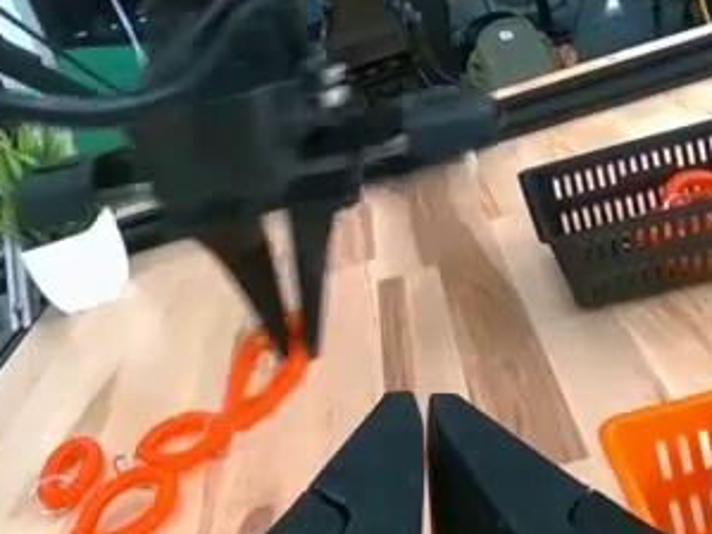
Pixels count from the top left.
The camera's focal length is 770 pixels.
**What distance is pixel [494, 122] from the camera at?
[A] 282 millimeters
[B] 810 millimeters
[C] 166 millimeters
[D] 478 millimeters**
[A]

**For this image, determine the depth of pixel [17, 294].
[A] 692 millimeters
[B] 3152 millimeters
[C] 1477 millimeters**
[A]

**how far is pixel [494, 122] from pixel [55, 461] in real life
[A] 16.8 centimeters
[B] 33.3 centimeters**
[B]

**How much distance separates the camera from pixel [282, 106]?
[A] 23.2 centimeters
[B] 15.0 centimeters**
[A]

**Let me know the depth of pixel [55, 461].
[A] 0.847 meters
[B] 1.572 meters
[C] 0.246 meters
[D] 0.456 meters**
[D]

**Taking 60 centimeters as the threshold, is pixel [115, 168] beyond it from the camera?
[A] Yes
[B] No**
[B]

